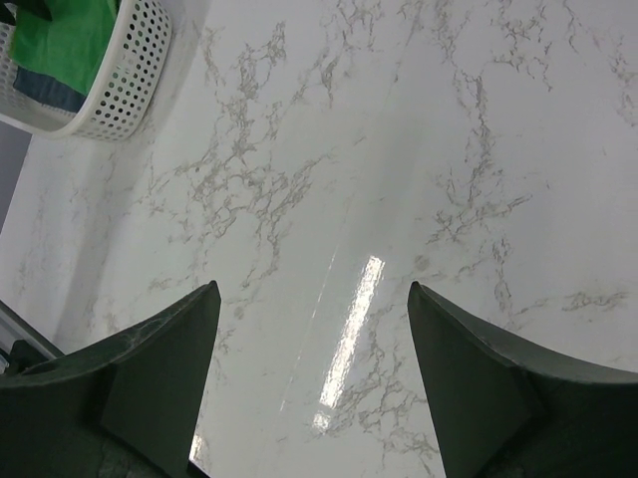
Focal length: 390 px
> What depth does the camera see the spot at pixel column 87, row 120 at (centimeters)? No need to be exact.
44 centimeters.
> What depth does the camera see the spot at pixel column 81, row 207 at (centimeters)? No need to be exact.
55 centimeters.
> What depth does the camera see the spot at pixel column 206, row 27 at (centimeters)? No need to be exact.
48 centimeters.
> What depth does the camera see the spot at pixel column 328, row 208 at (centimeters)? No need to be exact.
37 centimeters.
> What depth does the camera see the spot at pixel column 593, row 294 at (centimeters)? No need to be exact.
27 centimeters.
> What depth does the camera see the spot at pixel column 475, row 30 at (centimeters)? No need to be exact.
33 centimeters.
